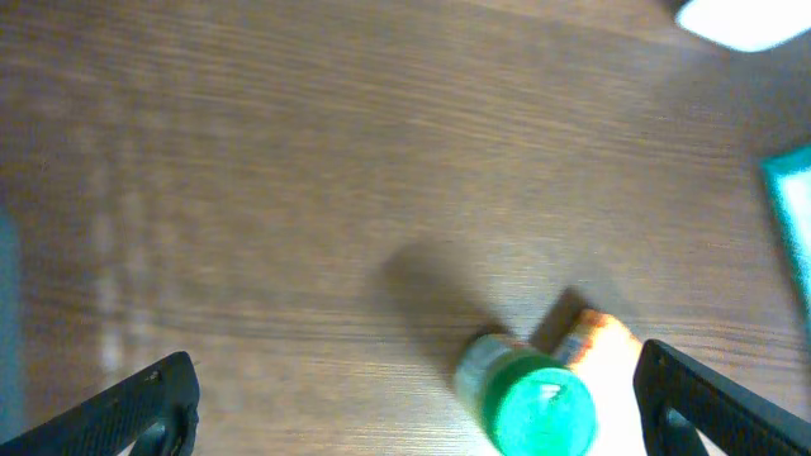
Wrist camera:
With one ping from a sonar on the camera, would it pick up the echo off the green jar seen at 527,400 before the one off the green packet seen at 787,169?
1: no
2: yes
2

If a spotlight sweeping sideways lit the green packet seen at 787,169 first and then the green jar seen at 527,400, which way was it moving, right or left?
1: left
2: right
1

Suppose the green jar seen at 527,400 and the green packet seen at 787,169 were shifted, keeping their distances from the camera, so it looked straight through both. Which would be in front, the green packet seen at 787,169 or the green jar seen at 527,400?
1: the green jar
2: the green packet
1

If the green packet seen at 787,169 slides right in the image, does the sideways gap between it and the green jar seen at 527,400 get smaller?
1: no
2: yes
1

